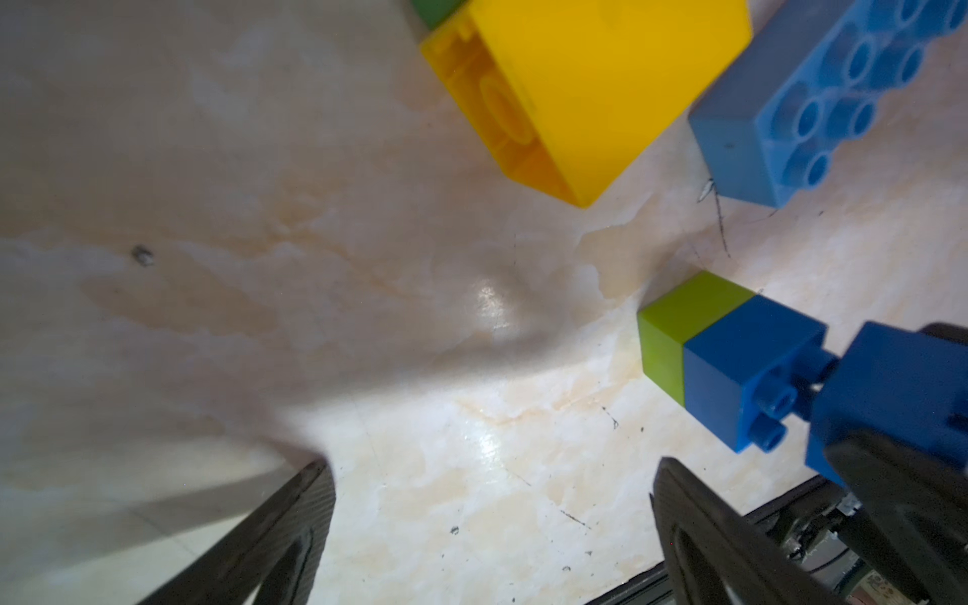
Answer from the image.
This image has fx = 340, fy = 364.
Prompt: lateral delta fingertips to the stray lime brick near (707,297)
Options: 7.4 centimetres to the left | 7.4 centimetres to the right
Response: 7.4 centimetres to the right

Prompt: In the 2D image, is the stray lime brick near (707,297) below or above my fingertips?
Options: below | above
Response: above

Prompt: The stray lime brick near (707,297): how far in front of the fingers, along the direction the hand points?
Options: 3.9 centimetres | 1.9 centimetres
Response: 3.9 centimetres

